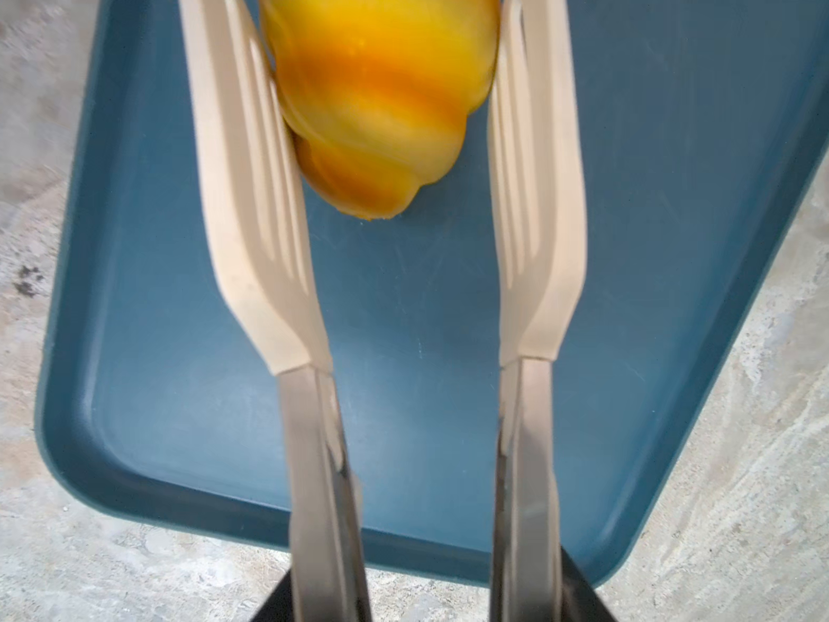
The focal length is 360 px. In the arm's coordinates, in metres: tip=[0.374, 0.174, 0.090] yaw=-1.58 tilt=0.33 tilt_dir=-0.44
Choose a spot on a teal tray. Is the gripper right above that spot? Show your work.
Teal tray: at (183, 398)
Spot straight below the gripper: (399, 421)
Offset right in the image ~ -0.089 m
Offset up in the image ~ 0.015 m
Image right, in the arm's axes = (cos(yaw), sin(yaw)) = (cos(-1.58), sin(-1.58)) = (-0.009, -1.000)
Image up, in the arm's axes = (-sin(yaw), cos(yaw)) = (1.000, -0.009)
Move = offset right * image right + offset up * image up = -0.089 * (-0.009, -1.000) + 0.015 * (1.000, -0.009) = (0.016, 0.089) m
Target = tip + move = (0.374, 0.174) + (0.016, 0.089) = (0.390, 0.263) m
Length of the move = sqrt(0.016**2 + 0.089**2) = 0.090 m
Lined up (within 0.02 m)? 0.090 >= 0.02, so no
